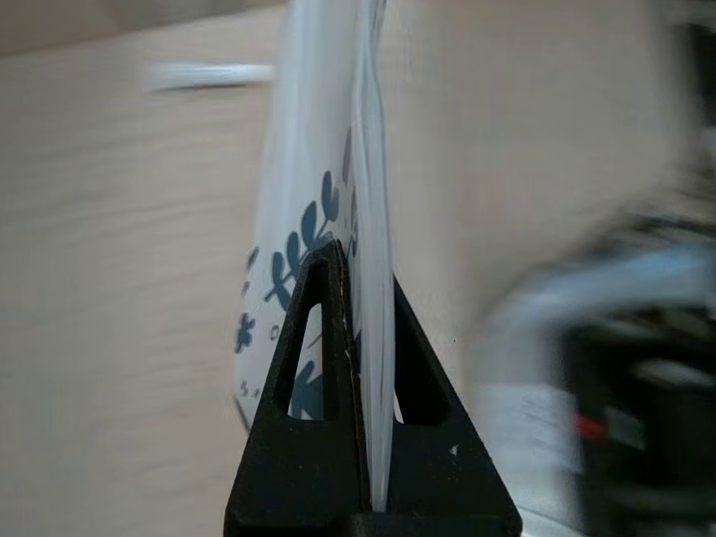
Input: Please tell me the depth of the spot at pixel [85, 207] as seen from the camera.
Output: The spot at pixel [85, 207] is at a depth of 11.4 inches.
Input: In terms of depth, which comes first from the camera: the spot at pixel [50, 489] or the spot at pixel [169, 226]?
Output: Of the spot at pixel [50, 489] and the spot at pixel [169, 226], the camera is closer to the spot at pixel [50, 489].
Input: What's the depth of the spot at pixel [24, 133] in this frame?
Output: By my estimate, the spot at pixel [24, 133] is 12.3 inches from the camera.
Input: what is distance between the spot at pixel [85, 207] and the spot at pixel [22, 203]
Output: The straight-line distance between the spot at pixel [85, 207] and the spot at pixel [22, 203] is 1.7 inches.
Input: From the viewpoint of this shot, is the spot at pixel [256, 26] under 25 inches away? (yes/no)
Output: yes
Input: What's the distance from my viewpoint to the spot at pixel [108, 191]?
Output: The camera sees the spot at pixel [108, 191] at a depth of 11.5 inches.
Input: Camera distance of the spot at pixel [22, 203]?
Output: The range from the camera to the spot at pixel [22, 203] is 11.5 inches.
